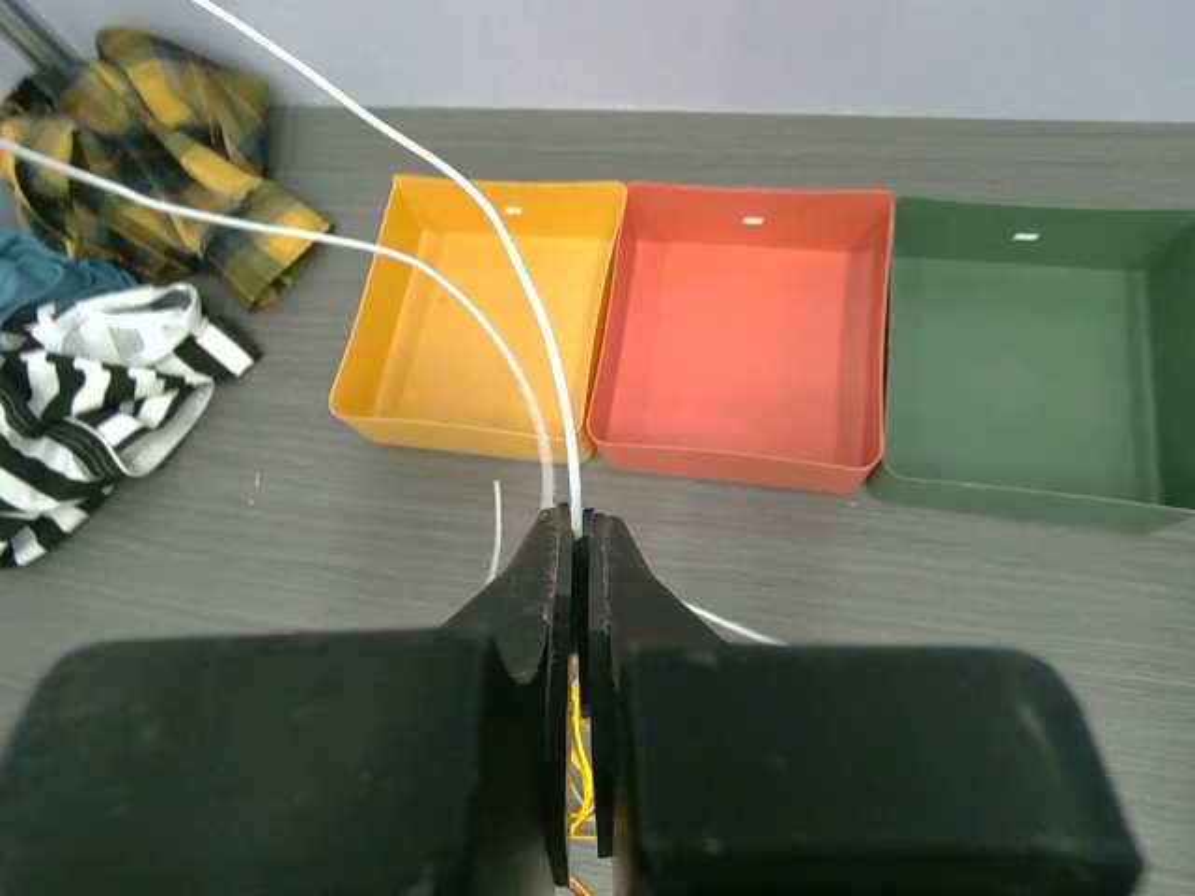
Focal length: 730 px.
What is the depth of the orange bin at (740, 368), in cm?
51.5
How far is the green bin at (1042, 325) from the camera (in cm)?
47.8
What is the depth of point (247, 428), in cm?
57.8
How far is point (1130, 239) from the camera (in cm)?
48.3
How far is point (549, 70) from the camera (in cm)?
60.6
